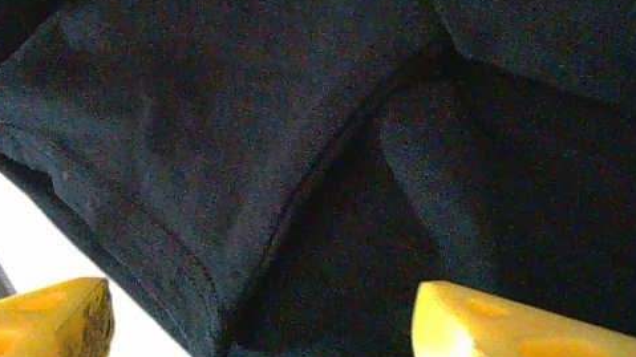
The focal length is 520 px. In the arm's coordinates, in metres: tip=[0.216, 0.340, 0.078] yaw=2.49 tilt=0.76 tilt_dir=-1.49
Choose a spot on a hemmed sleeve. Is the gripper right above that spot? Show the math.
Hemmed sleeve: at (206, 198)
Spot straight below the gripper: (372, 255)
Error right in the picture: about -0.056 m
Error up in the picture: about 0.013 m
Picture right, in the arm's axes = (cos(yaw), sin(yaw)) = (cos(2.49), sin(2.49)) = (-0.795, 0.606)
Picture up, in the arm's axes = (-sin(yaw), cos(yaw)) = (-0.606, -0.795)
Move = error right * picture right + error up * picture up = -0.056 * (-0.795, 0.606) + 0.013 * (-0.606, -0.795) = (0.037, -0.044) m
New position = tip + move = (0.216, 0.340) + (0.037, -0.044) = (0.253, 0.296) m
Distance to move = sqrt(0.037^2 + (-0.044)^2) = 0.057 m
Lined up (within 0.02 m)? 0.057 >= 0.02, so no
